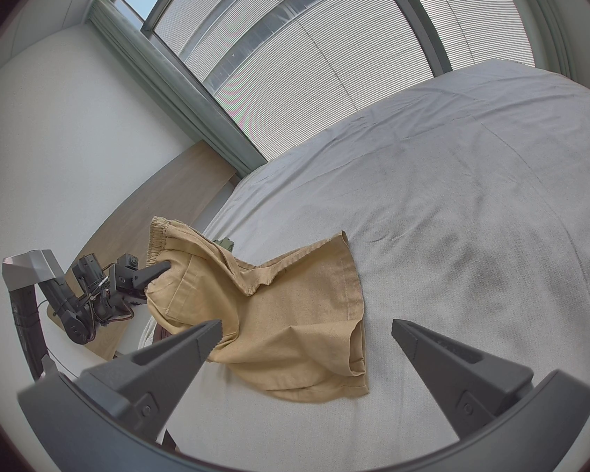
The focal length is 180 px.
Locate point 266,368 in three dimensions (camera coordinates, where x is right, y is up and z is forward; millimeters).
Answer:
(-41, -182, 216)

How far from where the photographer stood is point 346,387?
15.7 cm

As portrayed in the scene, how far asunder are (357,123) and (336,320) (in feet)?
2.69

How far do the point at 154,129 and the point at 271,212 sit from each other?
125.3 cm

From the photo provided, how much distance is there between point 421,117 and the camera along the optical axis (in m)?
0.40

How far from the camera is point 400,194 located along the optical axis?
28.2cm

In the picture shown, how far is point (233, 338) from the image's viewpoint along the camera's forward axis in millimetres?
283

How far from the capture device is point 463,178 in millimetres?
210

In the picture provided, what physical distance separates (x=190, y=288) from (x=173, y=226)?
105 millimetres

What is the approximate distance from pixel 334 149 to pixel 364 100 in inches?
25.29

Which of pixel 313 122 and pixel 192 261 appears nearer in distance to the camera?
pixel 192 261

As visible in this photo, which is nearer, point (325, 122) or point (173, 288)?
point (173, 288)

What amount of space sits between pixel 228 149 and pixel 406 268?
1.43 meters

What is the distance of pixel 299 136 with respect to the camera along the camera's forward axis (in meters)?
1.18

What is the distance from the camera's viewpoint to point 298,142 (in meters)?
1.21

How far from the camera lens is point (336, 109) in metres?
0.99

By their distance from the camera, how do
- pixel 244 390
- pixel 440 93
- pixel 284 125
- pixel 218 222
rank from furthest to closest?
1. pixel 284 125
2. pixel 218 222
3. pixel 440 93
4. pixel 244 390

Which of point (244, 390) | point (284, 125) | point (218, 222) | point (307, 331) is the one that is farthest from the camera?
point (284, 125)

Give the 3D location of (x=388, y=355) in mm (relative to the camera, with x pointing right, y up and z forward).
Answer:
(96, -126, 155)

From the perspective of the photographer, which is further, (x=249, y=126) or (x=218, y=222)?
(x=249, y=126)

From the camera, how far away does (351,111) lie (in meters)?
0.97

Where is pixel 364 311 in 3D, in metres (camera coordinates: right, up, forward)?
(0.085, -0.095, 0.205)

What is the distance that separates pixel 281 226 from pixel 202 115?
1187 mm
